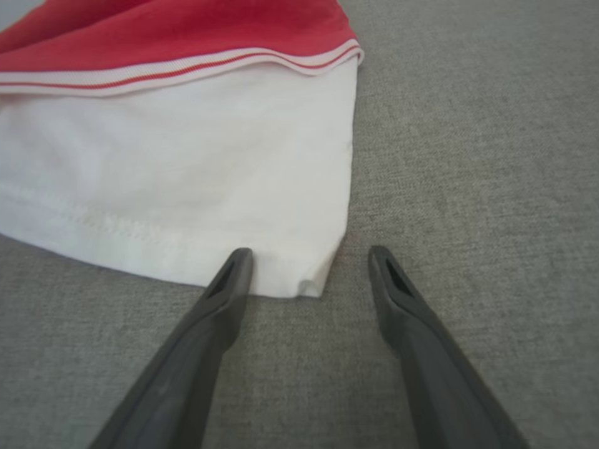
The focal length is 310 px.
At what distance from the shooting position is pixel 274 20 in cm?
15.4

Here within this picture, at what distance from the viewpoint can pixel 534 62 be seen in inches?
5.11

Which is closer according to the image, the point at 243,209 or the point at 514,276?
the point at 514,276

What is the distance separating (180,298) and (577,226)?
0.409 ft

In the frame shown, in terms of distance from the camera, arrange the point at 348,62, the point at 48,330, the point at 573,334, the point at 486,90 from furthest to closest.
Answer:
1. the point at 348,62
2. the point at 486,90
3. the point at 48,330
4. the point at 573,334

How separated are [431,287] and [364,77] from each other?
0.109m

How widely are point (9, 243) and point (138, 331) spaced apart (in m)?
0.085

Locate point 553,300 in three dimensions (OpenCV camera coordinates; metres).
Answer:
(0.068, 0.021, 0.076)

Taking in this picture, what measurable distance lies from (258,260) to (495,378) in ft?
0.239

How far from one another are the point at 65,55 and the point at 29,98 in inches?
1.08

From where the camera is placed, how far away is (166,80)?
15.1 centimetres

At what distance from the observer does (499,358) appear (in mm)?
73

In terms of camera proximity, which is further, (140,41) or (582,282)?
(140,41)

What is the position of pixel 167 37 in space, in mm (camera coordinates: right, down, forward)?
(-65, -93, 154)

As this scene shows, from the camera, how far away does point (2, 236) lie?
0.136 m

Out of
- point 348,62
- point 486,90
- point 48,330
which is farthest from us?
point 348,62

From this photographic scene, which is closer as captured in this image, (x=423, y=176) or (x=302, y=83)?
(x=423, y=176)

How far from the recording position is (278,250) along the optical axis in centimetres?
10.2

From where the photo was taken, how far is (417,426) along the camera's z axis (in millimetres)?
65

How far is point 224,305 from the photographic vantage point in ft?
0.265

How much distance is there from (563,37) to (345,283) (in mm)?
168

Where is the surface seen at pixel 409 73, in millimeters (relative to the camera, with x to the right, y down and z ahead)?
(52, -72, 142)

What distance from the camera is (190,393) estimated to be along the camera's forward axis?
6.3 centimetres
